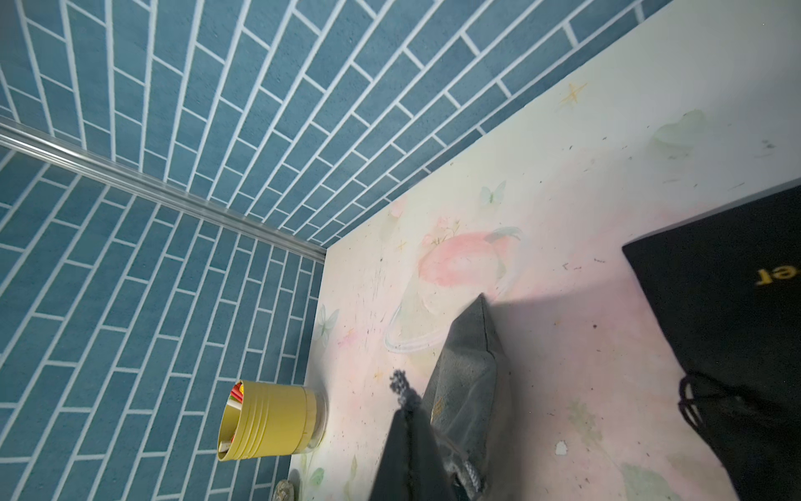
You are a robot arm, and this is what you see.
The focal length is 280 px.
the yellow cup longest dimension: 18.4 cm
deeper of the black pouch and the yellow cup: the yellow cup
